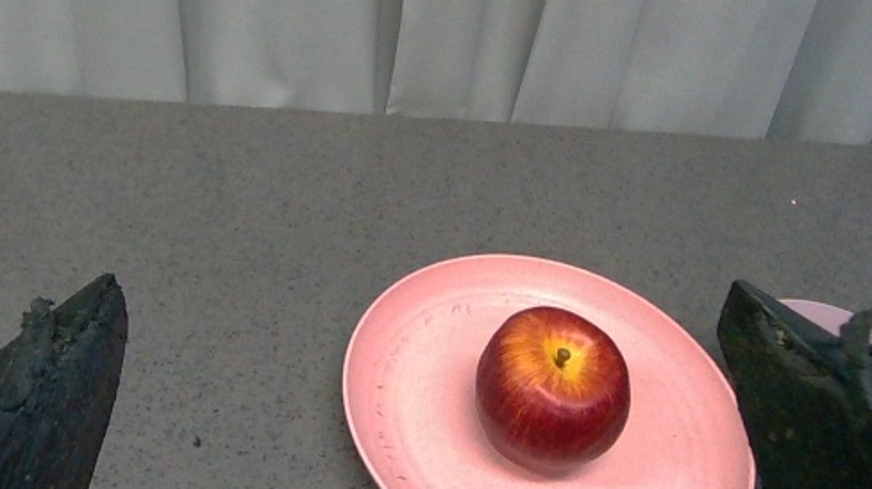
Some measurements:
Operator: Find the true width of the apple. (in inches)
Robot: Just about 3.0 inches.
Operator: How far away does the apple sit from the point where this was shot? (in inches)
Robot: Close to 13.8 inches.
